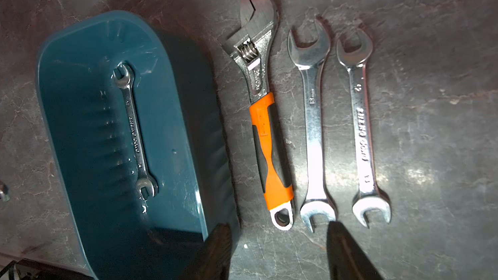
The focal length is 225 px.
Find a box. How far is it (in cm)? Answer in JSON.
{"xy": [184, 120], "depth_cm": 16.0}
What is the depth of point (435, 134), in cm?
16.7
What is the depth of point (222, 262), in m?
0.083
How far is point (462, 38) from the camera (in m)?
0.152
